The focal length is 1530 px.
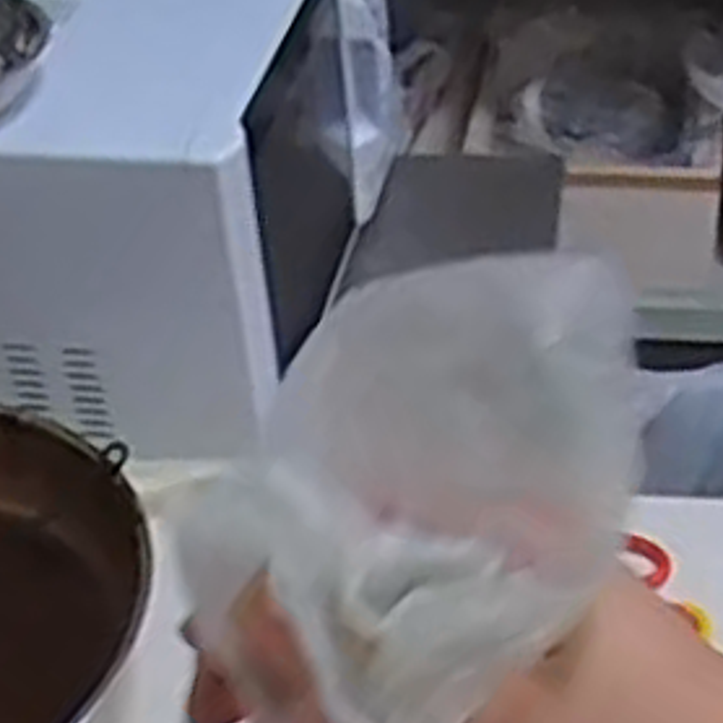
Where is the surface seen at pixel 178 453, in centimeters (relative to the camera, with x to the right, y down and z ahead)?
(-12.4, 6.3, 104.0)

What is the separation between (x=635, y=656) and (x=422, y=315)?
0.265 ft

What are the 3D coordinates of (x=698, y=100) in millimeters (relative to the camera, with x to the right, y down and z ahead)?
(467, -360, 2134)

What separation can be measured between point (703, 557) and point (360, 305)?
0.694 meters

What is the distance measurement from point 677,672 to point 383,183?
3.340ft

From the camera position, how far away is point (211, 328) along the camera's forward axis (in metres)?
0.979

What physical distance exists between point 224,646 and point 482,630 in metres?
0.057

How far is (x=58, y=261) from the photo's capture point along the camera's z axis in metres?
0.960

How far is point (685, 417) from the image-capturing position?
154.7cm

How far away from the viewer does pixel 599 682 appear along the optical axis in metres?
0.297

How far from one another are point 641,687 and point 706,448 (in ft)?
4.253

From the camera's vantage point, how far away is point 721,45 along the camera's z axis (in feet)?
7.057

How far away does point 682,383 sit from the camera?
1.527 meters

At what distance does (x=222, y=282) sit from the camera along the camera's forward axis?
953mm

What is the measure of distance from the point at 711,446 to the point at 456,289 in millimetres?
1300

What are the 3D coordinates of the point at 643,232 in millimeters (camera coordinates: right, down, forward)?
(401, -182, 2175)

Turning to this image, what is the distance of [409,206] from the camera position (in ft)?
4.369

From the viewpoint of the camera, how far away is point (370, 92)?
1.217m
